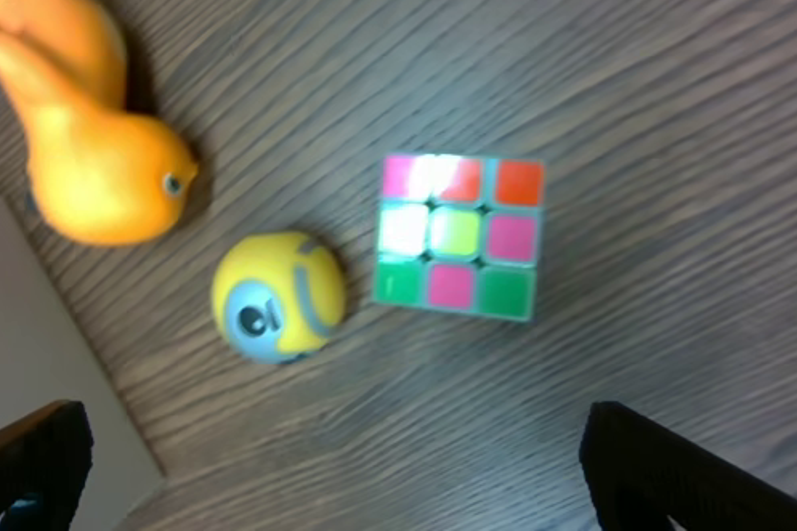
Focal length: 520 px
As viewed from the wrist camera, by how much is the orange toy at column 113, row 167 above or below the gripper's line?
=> Up 0.8 cm.
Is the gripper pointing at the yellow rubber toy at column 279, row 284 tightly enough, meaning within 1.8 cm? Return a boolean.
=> False
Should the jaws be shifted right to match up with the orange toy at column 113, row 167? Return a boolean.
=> False
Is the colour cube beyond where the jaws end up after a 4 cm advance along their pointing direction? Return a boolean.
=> True
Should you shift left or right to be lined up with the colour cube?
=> Right.
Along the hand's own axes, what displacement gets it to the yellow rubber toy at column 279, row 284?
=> Left 1.9 cm, down 2.9 cm, forward 10.6 cm.
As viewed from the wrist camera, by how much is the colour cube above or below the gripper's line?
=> Up 0.9 cm.
